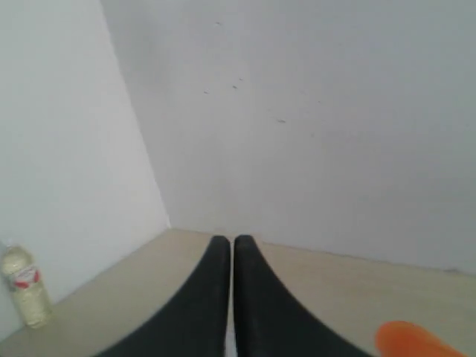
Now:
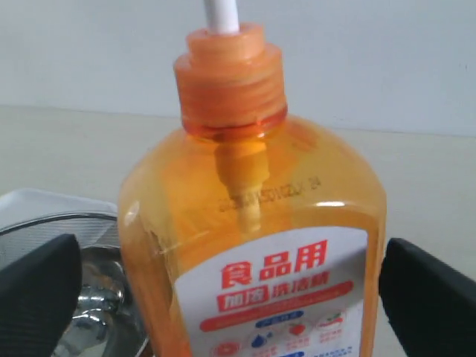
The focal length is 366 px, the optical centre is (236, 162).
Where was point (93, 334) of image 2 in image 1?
out of view
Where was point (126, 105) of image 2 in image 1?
[279, 238]
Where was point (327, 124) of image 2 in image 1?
[474, 272]
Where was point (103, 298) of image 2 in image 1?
out of view
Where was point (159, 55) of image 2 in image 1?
[307, 204]
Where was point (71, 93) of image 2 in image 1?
[235, 225]
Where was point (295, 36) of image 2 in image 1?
[431, 198]
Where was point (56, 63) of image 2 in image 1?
[226, 204]
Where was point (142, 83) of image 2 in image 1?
[293, 223]
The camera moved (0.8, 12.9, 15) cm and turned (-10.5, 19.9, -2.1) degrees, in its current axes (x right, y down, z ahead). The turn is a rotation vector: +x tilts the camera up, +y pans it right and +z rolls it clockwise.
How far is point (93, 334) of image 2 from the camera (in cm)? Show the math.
In image 1: out of view, so can't triangulate
Depth ≈ 24.6 cm
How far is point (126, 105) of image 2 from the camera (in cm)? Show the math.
In image 1: (279, 238)
Lens distortion: small
Without the rotation = (279, 238) rotated by (10.5, -19.9, 2.1) degrees = (149, 169)
Parallax in y = 169 − 105 = 64 px
Pixels from centre = 169 − 162 = 7 px
Depth = (focal length × move down − pixels from centre × move ahead) / parallax = (366 × 12.9 − 7 × 15) / 64 = (4721.4 − 105) / 64 = 4616.4 / 64 = 72.1 cm
